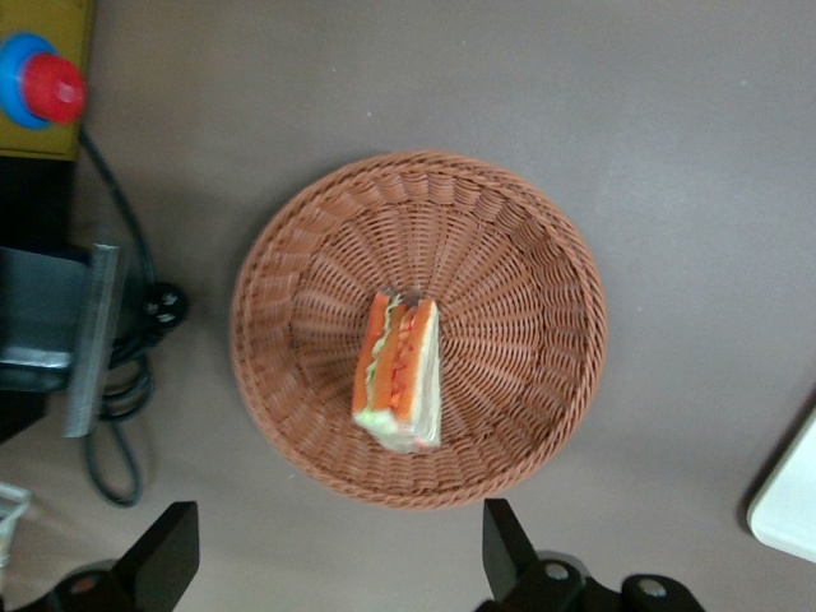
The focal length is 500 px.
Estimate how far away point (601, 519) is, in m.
0.494
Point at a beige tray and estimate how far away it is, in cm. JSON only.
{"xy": [791, 510], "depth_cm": 49.1}
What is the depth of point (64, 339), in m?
0.368
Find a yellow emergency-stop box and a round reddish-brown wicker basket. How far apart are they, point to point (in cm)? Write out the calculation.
Yellow emergency-stop box: pixel (45, 83), depth ≈ 31.2 cm
Round reddish-brown wicker basket: pixel (536, 255), depth ≈ 40.0 cm
Gap in the image plane ≈ 34.7 cm
Depth gap = 40.0 − 31.2 = 8.8 cm
Distance = √(gap in the image plane² + depth gap²) = √(34.7² + 8.8²) = 35.8 cm
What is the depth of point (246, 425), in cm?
46.0
